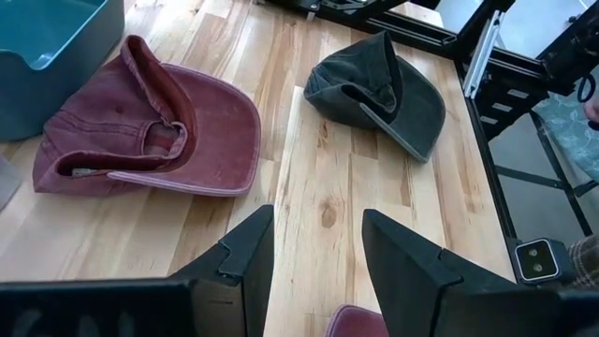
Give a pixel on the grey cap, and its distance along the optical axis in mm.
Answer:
[380,84], 484 mm

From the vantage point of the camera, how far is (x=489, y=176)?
18.26 inches

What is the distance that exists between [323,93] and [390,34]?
27.5cm

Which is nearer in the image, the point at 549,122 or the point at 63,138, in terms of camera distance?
the point at 63,138

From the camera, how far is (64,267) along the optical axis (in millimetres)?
261

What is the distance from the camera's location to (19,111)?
275 mm

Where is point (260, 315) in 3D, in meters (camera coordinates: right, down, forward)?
(-0.011, 0.039, 0.082)

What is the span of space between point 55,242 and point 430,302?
324 millimetres

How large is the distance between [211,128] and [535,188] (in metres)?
2.102

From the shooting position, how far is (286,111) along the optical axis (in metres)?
0.427

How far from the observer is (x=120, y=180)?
0.282m

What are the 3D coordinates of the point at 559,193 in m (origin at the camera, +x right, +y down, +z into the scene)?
(1.580, 0.136, 1.840)

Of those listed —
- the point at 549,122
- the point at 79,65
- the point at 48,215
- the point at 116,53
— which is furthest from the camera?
the point at 549,122

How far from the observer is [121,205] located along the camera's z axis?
0.301 meters

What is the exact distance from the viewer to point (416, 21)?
62.5cm

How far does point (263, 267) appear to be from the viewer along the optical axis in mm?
81

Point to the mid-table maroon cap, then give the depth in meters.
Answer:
(149, 122), 0.338 meters

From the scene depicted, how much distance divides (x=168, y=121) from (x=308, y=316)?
0.256 m

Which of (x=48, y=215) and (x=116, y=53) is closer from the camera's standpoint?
(x=48, y=215)
